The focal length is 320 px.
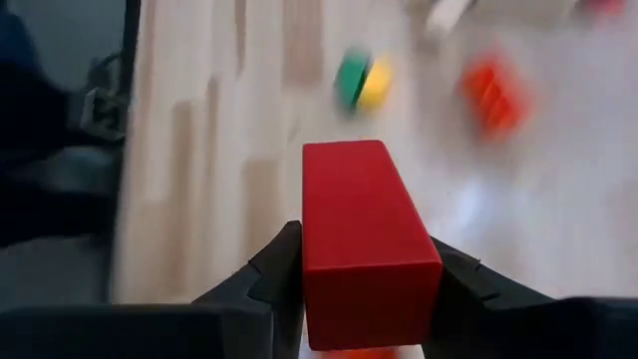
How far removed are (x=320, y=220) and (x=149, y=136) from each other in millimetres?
355

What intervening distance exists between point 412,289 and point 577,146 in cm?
29.8

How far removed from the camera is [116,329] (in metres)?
0.036

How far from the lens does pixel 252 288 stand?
0.064m

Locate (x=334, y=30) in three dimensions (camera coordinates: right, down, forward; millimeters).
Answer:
(9, -164, 349)

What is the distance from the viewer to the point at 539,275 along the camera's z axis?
271mm

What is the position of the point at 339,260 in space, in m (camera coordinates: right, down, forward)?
(0.003, 0.017, 0.070)

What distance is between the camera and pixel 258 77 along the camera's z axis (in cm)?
35.6

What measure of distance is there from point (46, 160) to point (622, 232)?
0.545 m

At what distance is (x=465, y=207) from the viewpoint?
11.50 inches

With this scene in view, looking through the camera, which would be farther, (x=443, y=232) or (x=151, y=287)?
(x=151, y=287)

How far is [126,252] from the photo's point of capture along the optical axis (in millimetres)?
348

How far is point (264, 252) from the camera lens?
82 millimetres

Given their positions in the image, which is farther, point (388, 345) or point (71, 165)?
point (71, 165)

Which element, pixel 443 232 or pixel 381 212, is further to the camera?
pixel 443 232

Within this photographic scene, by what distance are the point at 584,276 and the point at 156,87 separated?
0.469 m

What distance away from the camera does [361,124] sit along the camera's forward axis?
1.065ft

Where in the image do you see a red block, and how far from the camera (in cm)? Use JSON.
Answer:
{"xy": [368, 239], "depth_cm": 7.6}
